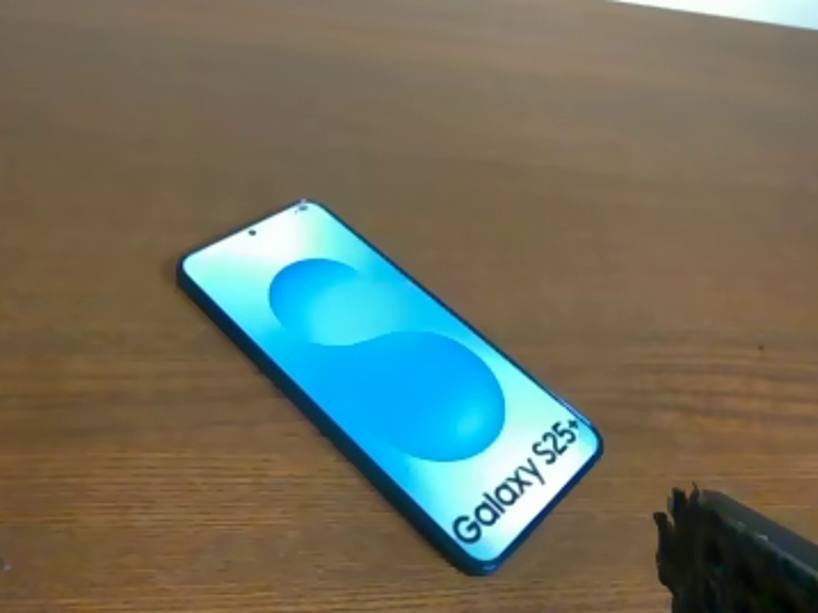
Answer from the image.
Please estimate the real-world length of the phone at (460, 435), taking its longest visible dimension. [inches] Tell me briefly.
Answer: Somewhere around 6.2 in.
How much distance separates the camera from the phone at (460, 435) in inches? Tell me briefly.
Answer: Depth: 10.0 in.
